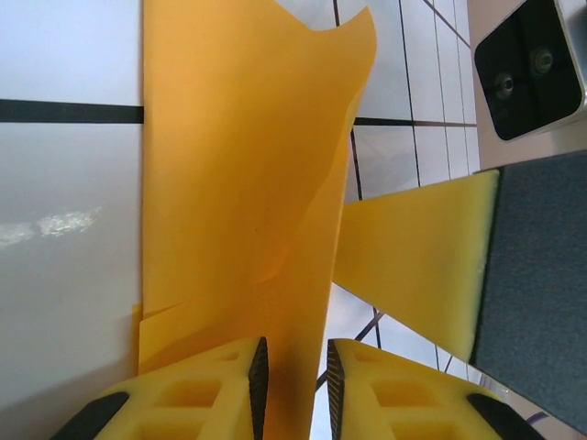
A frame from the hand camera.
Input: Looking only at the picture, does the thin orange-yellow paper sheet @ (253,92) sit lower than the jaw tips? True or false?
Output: False.
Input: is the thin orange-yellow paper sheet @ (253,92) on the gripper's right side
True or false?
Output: false
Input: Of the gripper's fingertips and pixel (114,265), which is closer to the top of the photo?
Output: Pixel (114,265) is nearer the top of the photo than the gripper's fingertips.
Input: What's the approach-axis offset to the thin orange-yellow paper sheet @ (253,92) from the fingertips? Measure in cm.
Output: Estimated 5 cm.
